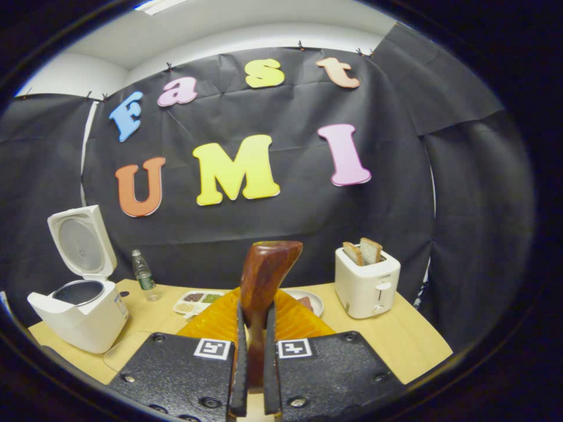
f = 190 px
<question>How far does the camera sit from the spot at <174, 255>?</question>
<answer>74.8 centimeters</answer>
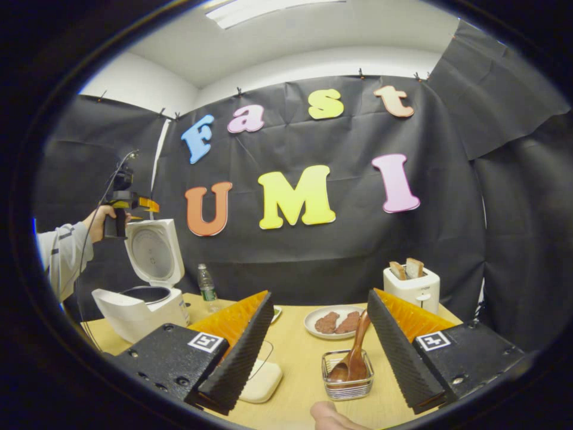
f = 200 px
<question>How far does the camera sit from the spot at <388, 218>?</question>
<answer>73.9 centimeters</answer>
